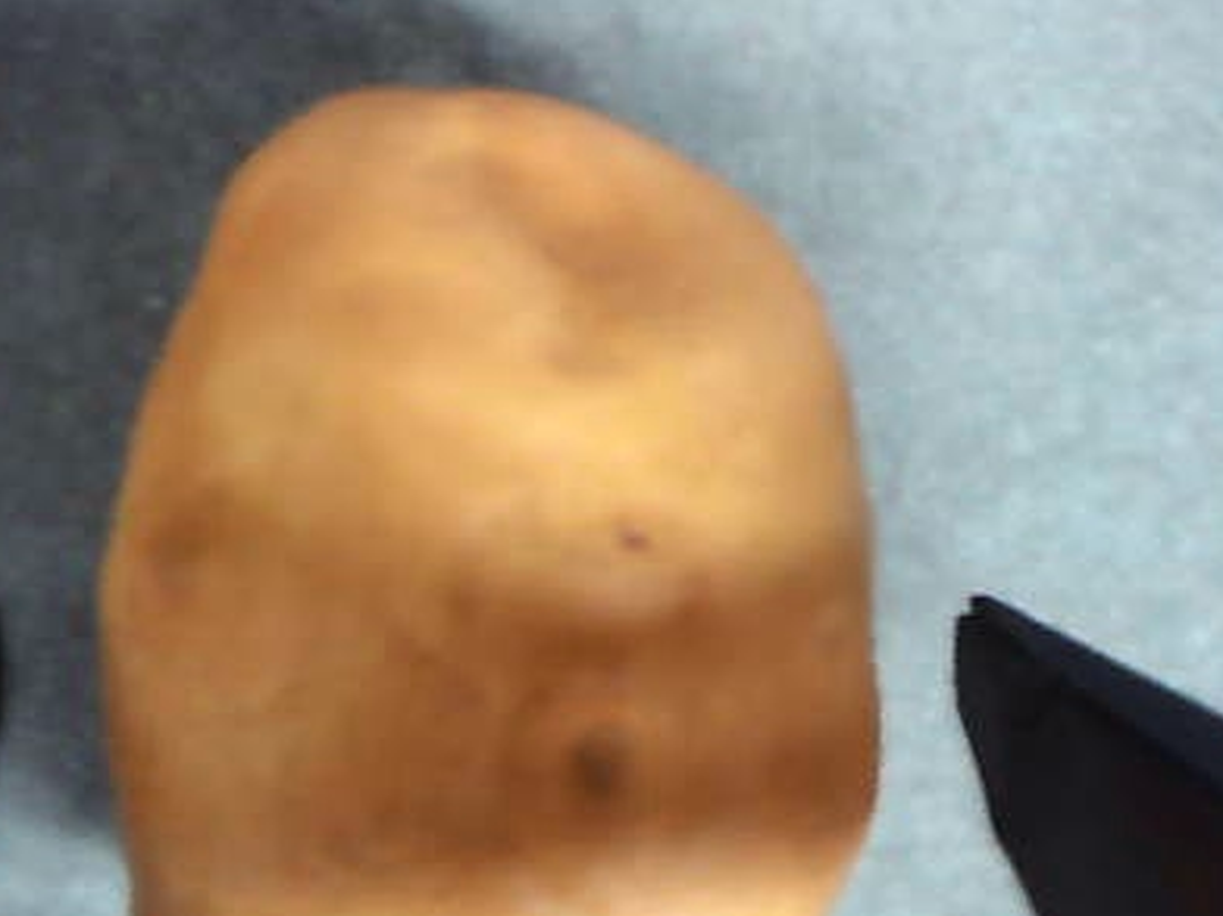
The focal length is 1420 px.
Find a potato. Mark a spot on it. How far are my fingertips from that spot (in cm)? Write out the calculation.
Where the fingertips would meet: pixel (482, 651), depth ≈ 13.3 cm
Potato: pixel (492, 614), depth ≈ 9.2 cm
Forward = object depth − fingertip depth = 9.2 − 13.3 = -4.1 cm
Right of the fingertips ≈ 0.1 cm
Down from the fingertips ≈ -1.1 cm
Total distance = √(forward² + right² + down²) = √((-4.1)² + 0.1² + (-1.1)²) = 4.2 cm
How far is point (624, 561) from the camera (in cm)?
9.5
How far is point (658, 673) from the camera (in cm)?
9.4
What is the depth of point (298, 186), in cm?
10.6
